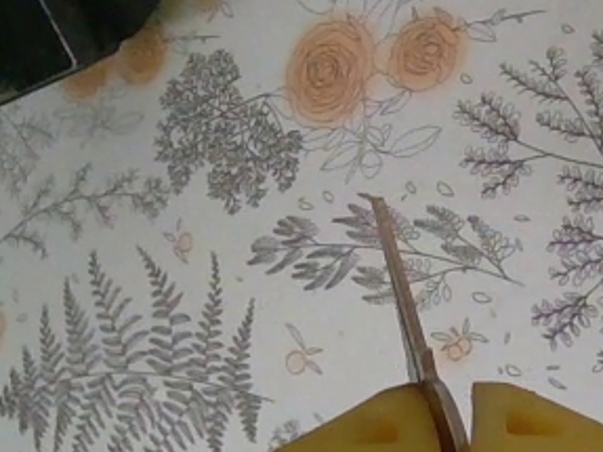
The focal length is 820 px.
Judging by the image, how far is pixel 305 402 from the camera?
0.956 feet

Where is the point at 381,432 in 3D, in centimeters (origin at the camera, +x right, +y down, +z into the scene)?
(0.8, 2.0, 8.4)

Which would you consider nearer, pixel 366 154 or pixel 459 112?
pixel 459 112

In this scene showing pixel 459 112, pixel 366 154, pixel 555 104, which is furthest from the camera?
pixel 366 154

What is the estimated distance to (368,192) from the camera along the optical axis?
0.930ft

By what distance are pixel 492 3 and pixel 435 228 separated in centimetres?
7.6

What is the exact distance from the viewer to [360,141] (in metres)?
0.29

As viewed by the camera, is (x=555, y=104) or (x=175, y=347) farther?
(x=175, y=347)

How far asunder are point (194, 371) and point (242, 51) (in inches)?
4.90

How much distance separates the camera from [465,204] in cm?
25.8

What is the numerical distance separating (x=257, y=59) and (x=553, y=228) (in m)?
0.14

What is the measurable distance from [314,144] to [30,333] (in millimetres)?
172

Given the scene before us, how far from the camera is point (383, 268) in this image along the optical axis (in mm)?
276

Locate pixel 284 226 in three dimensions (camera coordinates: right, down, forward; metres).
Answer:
(-0.005, 0.000, 0.306)

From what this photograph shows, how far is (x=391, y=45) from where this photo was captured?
0.28m

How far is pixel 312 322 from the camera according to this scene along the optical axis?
29.3cm

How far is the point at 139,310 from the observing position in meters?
0.35

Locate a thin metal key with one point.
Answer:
(408,314)
